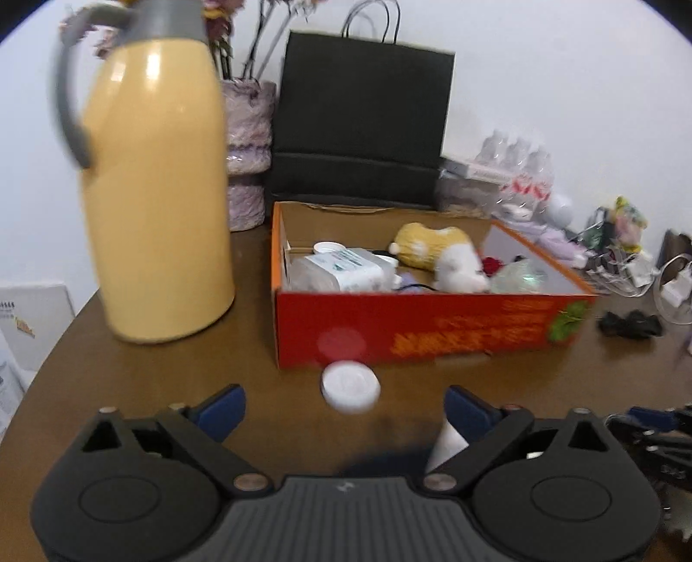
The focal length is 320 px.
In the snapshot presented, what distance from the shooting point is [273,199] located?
0.454 m

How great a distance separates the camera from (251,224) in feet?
1.562

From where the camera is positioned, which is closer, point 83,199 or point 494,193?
point 83,199

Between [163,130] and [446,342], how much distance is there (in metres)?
0.266

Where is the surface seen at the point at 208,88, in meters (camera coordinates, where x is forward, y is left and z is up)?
(0.185, 0.106, 0.172)

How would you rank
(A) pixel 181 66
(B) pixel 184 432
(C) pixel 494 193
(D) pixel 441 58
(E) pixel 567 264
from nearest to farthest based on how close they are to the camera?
1. (B) pixel 184 432
2. (A) pixel 181 66
3. (D) pixel 441 58
4. (C) pixel 494 193
5. (E) pixel 567 264

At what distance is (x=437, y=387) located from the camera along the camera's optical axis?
0.236m

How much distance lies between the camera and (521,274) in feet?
1.051

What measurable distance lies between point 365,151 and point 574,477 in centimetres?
46.8

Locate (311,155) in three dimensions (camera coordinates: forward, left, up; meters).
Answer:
(0.426, 0.052, 0.228)

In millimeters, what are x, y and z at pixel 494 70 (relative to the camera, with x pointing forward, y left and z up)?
(441, -286, 471)

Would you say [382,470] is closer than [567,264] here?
Yes

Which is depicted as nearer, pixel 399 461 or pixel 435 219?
pixel 399 461

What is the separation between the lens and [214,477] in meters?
0.061

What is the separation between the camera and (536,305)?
9.69 inches

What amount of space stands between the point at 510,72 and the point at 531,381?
1.948 ft

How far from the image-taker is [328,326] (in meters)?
0.217

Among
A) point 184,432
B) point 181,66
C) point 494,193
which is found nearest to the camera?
point 184,432

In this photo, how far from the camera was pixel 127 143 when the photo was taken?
0.155 m

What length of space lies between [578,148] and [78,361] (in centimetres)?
94.8

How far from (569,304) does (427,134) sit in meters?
0.320

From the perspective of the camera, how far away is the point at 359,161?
43.7 centimetres

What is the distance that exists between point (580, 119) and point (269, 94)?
0.679 meters
